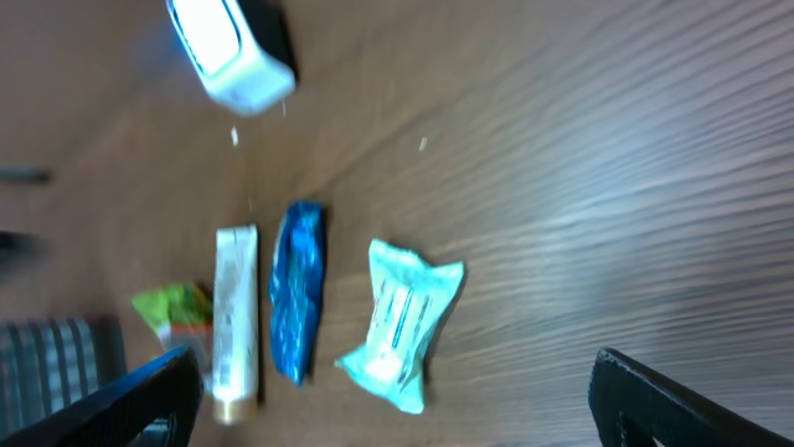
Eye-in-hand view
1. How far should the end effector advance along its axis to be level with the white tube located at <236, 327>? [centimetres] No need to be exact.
29
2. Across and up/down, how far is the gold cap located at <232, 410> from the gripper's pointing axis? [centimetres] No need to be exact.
left by 18; down by 30
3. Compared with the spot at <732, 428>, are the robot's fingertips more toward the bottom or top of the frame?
top
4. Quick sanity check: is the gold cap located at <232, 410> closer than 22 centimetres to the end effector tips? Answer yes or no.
no
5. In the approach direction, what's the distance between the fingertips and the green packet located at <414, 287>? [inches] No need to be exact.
9
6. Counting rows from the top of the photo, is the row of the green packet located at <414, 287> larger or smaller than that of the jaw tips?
smaller
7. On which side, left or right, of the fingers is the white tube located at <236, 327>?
left
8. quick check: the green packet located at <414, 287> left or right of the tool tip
right
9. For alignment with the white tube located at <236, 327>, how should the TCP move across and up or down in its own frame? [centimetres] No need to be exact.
left by 18; down by 23
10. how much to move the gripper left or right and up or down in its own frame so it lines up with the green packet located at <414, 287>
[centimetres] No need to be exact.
right by 2; down by 12
